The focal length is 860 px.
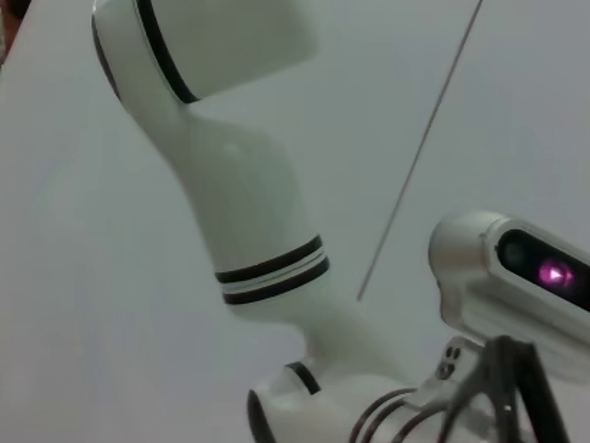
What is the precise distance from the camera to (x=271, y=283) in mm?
420

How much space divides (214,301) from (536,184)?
0.30 m

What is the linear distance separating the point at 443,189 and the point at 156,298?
265 mm

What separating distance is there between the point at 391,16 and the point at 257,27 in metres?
0.40

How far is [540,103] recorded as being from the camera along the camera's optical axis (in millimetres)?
759

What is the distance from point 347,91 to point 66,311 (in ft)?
1.01

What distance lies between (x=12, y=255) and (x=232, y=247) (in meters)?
0.39

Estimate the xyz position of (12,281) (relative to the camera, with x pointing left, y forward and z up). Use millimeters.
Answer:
(244, 744, -52)

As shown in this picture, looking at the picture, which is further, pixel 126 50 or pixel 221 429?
pixel 221 429

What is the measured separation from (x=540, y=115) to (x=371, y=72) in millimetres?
151

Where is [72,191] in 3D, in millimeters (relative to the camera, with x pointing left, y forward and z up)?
(193, 747, 26)

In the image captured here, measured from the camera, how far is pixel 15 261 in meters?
0.74

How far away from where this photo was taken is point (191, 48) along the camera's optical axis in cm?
38.3

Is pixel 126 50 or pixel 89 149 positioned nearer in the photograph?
pixel 126 50

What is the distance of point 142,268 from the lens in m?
0.75

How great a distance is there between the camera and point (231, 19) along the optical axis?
37.8 centimetres

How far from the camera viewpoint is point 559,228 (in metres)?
0.76

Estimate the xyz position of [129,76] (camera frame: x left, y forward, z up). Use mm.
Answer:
(76, 394, 66)

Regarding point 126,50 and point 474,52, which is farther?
point 474,52

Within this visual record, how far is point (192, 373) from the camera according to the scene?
2.450 feet

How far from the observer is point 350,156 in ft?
2.46
